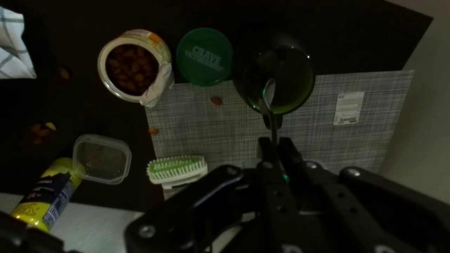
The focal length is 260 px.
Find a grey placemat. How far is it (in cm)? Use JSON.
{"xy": [213, 131], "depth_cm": 45.0}
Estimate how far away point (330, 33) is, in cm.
38.2
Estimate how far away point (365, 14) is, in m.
0.37
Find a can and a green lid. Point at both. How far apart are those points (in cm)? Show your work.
Can: pixel (38, 210), depth ≈ 35.8 cm
Green lid: pixel (205, 48), depth ≈ 37.6 cm
Gap in the image plane ≈ 32.6 cm
Depth gap = 37.6 − 35.8 = 1.8 cm
Distance = √(gap in the image plane² + depth gap²) = √(32.6² + 1.8²) = 32.6 cm
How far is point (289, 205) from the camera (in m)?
0.09
